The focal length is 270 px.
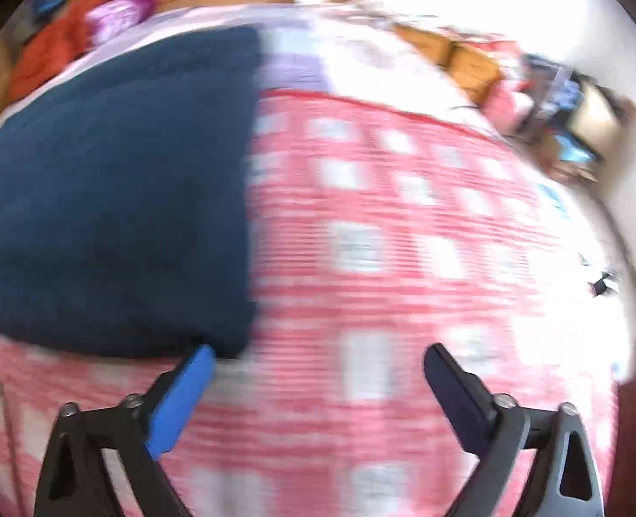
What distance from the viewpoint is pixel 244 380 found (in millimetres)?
131

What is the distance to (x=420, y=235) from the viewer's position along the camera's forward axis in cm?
21.2

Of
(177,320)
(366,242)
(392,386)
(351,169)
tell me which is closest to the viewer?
(177,320)

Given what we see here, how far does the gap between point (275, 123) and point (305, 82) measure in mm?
152

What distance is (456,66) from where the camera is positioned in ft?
3.788

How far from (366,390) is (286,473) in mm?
66

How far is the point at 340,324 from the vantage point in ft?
0.518

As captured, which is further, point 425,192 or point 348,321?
point 425,192

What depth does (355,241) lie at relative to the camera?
0.194 metres

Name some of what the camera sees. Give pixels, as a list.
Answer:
- orange fabric [47,50]

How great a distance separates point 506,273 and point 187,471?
29.7 centimetres

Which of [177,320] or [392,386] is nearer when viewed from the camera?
[177,320]

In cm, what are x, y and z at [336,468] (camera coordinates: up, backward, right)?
(-11.3, -11.1, 1.0)

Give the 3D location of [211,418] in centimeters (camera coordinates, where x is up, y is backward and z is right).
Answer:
(-8.5, -11.6, -5.8)

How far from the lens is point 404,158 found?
0.275m

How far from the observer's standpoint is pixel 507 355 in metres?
0.164

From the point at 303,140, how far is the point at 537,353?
0.308 metres

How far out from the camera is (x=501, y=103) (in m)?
1.276
